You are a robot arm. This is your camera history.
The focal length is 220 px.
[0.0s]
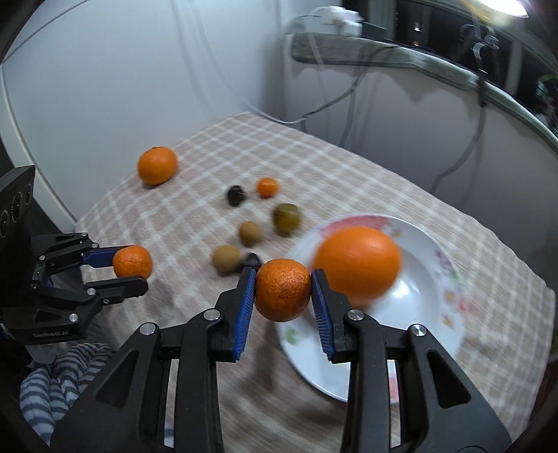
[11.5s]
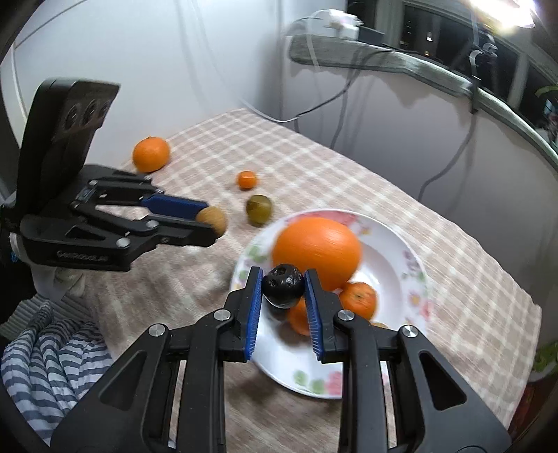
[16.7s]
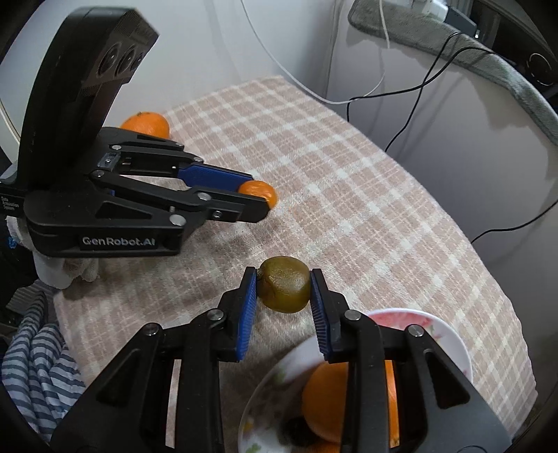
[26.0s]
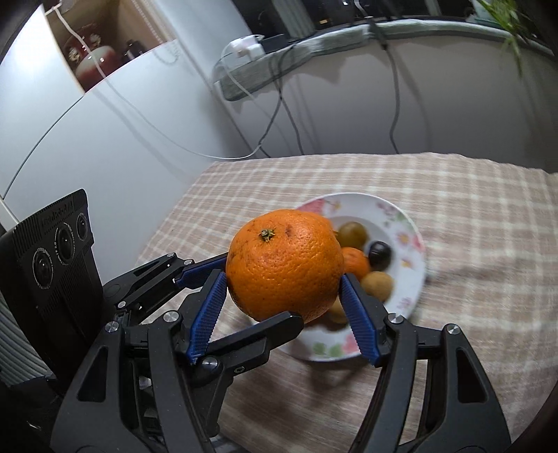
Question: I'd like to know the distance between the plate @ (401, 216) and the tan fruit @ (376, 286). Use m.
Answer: roughly 0.077 m

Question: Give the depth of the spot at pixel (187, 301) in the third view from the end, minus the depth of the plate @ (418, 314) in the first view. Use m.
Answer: 0.030 m

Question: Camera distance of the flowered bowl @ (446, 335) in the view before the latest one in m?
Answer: roughly 0.107 m

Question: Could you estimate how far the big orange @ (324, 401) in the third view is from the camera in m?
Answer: roughly 0.076 m

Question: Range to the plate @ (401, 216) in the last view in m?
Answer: roughly 0.186 m

